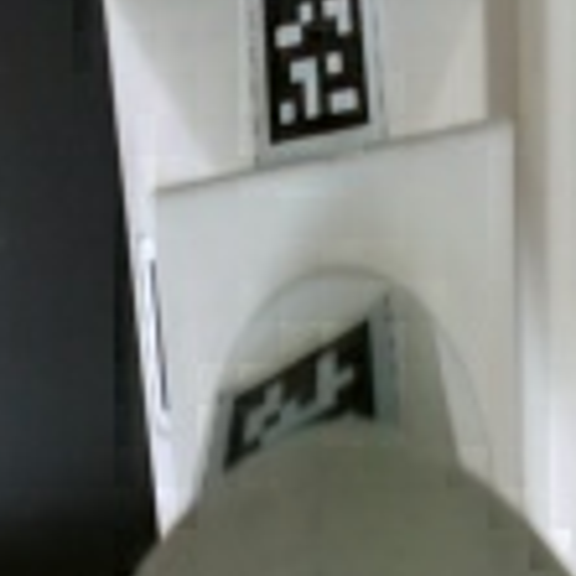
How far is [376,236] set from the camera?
128 mm

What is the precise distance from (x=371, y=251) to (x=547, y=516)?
6.8 cm

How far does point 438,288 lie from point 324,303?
1.8 centimetres

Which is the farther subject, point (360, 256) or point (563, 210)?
point (563, 210)

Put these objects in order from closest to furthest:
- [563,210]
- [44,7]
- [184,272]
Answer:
1. [184,272]
2. [563,210]
3. [44,7]

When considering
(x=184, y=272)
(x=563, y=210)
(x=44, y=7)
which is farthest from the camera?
(x=44, y=7)

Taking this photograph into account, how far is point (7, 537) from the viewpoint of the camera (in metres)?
0.200

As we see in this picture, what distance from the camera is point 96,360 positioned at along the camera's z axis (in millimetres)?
194

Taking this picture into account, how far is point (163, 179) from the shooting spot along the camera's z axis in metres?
0.172

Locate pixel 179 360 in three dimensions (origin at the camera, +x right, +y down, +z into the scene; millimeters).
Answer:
(-17, 7, 130)

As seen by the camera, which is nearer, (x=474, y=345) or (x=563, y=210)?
(x=474, y=345)

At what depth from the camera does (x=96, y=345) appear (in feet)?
0.634

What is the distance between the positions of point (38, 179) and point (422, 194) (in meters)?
0.098

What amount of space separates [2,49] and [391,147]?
9.8 centimetres

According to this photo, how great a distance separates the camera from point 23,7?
18.2 centimetres

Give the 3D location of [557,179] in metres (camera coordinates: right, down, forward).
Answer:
(0.052, -0.012, 0.159)

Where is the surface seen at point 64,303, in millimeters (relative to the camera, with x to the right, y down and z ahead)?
(-52, 2, 192)

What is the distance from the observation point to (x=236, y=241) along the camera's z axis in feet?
0.418

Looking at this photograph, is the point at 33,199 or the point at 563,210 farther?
the point at 33,199

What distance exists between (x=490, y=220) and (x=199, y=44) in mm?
69

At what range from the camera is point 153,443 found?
7.51 inches

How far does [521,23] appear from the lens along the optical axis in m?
0.171

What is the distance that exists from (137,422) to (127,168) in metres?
0.037
